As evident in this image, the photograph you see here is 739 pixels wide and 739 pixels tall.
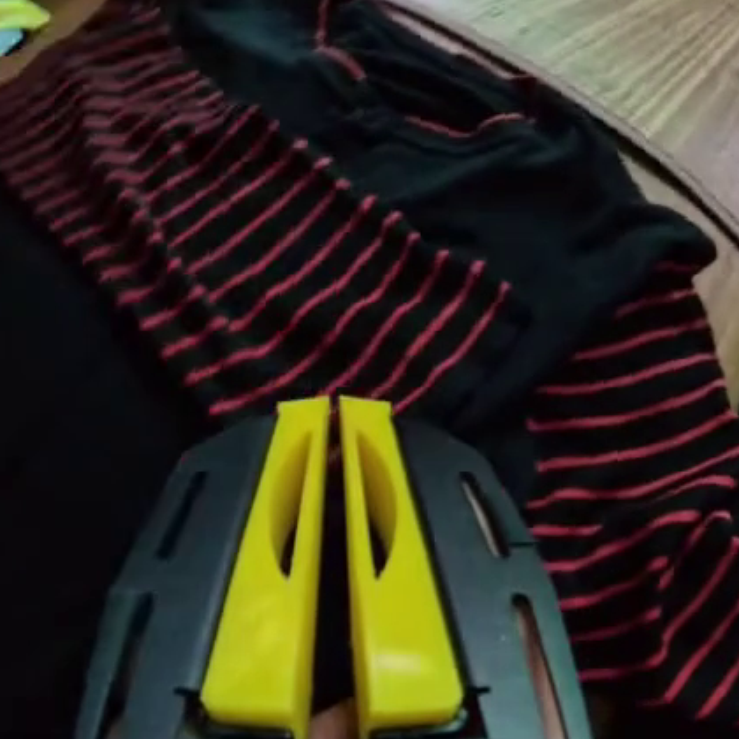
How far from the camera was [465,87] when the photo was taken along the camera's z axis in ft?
0.771

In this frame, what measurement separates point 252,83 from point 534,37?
18.3cm

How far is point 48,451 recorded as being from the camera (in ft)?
0.543

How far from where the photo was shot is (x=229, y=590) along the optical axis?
0.225ft

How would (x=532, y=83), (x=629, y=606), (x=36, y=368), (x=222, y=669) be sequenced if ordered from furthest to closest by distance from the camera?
(x=532, y=83), (x=36, y=368), (x=629, y=606), (x=222, y=669)

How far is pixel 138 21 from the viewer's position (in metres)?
0.254

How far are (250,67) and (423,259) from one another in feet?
0.517

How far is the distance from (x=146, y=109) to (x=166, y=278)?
114 mm

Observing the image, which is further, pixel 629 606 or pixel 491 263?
pixel 491 263

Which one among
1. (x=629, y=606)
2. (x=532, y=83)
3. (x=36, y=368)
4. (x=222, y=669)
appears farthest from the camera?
(x=532, y=83)

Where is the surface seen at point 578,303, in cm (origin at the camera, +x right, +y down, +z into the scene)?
(8.3, -2.7, 18.7)

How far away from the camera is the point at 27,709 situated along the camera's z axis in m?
0.126

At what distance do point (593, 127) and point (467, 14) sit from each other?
0.433 feet

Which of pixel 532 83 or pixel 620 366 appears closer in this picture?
pixel 620 366

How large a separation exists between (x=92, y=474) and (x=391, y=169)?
0.183m

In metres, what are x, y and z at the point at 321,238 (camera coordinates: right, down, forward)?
(-0.020, -0.054, 0.199)

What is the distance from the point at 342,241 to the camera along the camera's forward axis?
0.652 ft

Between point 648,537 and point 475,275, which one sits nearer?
point 648,537

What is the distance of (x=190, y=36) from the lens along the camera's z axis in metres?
0.251

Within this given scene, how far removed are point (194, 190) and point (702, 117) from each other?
316mm

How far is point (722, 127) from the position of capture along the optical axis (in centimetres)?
26.3

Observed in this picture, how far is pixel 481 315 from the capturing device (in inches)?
7.26

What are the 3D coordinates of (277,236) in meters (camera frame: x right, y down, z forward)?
(-0.038, -0.056, 0.200)
